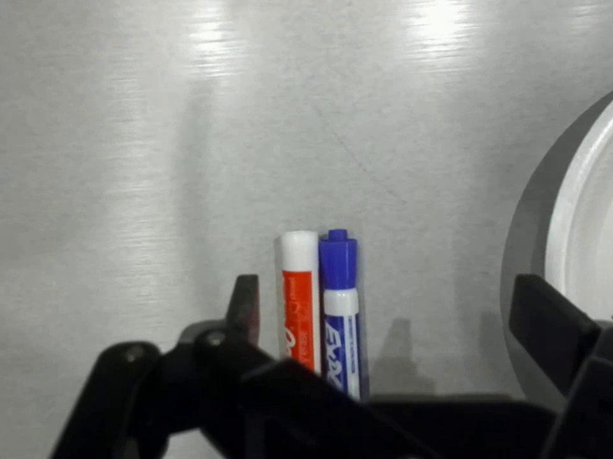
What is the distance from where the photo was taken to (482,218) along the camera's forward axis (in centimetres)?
23.4

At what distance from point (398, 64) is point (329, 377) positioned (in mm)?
155

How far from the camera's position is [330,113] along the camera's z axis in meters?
0.23

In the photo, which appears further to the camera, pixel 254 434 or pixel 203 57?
pixel 203 57

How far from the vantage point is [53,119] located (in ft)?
0.75

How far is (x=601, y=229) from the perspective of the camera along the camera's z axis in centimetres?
23.1

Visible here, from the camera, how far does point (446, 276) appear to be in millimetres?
235

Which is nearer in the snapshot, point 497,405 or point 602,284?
point 497,405

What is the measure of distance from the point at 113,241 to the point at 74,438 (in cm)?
16.3

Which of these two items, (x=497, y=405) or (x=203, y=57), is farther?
(x=203, y=57)

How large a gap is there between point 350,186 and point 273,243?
0.05 metres

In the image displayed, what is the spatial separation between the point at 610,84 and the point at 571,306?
15.3 centimetres

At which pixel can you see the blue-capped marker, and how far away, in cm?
(339,287), 21.9 cm

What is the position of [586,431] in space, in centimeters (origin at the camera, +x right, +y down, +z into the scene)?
(4.6, 3.3, 7.8)

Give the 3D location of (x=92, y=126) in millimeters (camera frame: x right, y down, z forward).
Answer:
(-106, -51, 230)

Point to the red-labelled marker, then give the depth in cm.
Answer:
[301, 306], 21.8 cm

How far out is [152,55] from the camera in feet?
0.75

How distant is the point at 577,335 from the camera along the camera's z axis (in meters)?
0.13

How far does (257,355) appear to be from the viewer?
108mm
